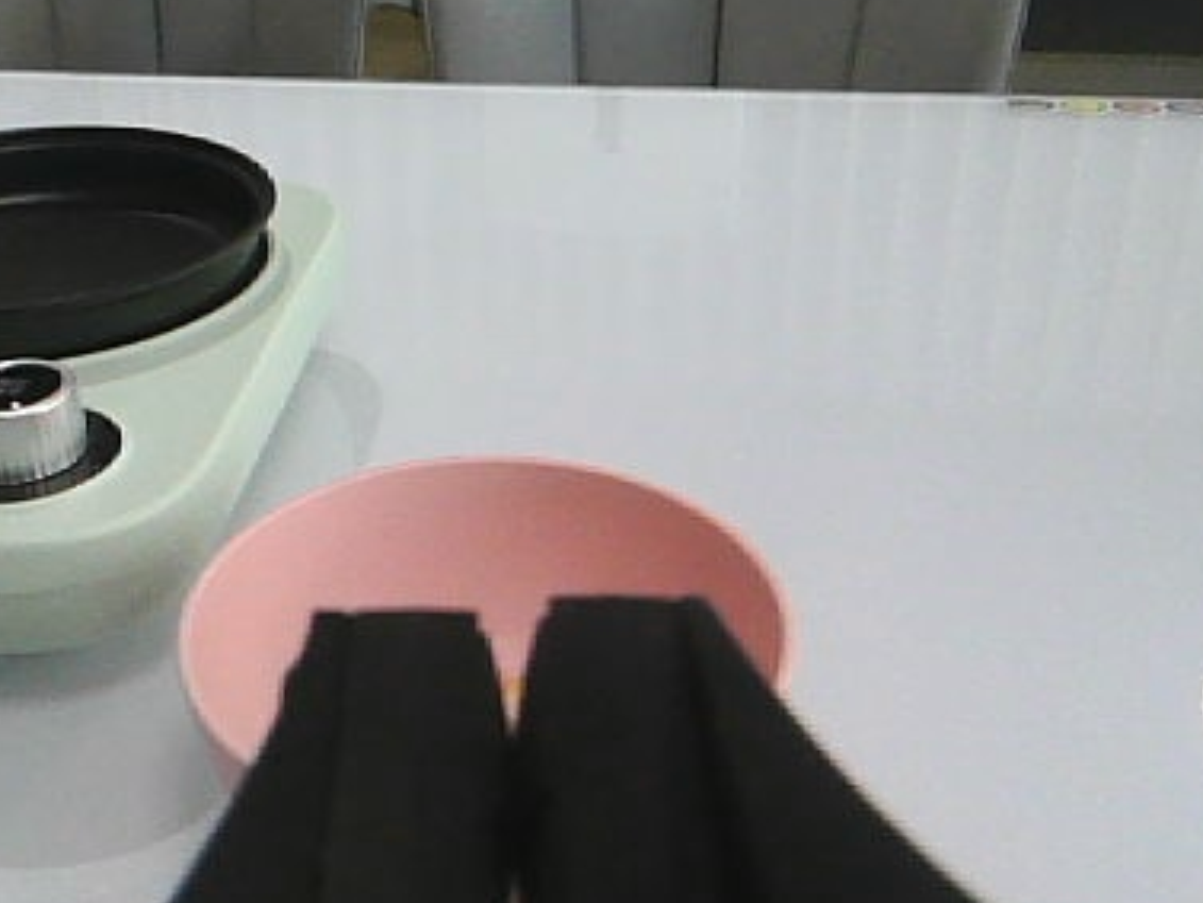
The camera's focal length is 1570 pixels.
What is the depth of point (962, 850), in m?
0.353
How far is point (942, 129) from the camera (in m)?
0.829
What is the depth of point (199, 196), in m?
0.563
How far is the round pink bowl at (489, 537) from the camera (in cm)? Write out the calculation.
Real size ≈ 13.0 cm
Opposite edges: (179, 641), (749, 548)
Size in the image = √((749 - 179)² + (641 - 548)²) = 578 px
Depth = focal length · real size / size in the image = 1570 · 13.0 / 578 = 35.3 cm
